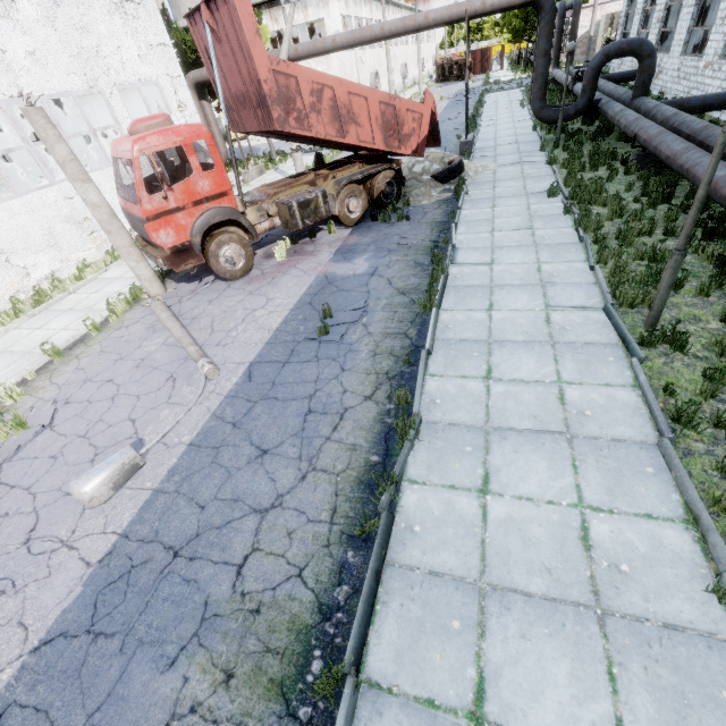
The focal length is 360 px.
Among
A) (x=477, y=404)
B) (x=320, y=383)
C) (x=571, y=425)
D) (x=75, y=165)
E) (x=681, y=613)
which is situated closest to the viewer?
(x=681, y=613)

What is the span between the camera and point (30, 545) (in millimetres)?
4805

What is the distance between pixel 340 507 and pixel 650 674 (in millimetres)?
3092

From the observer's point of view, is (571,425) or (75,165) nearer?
(571,425)

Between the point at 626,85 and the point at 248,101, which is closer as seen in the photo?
the point at 248,101

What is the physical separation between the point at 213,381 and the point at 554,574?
19.7ft

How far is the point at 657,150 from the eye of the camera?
9883 mm

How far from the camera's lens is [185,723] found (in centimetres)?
315

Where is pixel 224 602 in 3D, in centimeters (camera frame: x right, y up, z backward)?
(-147, -255, -385)

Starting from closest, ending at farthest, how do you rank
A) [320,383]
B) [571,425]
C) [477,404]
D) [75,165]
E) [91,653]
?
[91,653] < [571,425] < [477,404] < [320,383] < [75,165]

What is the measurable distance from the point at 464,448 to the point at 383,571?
183 cm

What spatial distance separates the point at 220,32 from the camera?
28.8 ft

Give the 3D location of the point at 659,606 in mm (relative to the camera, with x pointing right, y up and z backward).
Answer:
(2630, -2158, -3219)

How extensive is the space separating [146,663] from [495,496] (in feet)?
13.0

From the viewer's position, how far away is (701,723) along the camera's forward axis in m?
2.66

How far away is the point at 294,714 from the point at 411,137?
13.8m

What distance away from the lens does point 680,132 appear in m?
10.8

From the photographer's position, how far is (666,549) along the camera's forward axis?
354 cm

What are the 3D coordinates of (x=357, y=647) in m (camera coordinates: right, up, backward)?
(-0.05, -2.57, -3.28)

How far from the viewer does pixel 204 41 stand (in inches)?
376

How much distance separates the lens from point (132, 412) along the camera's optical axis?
21.6 feet

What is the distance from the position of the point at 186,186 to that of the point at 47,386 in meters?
5.41

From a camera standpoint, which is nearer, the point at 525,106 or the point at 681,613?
the point at 681,613
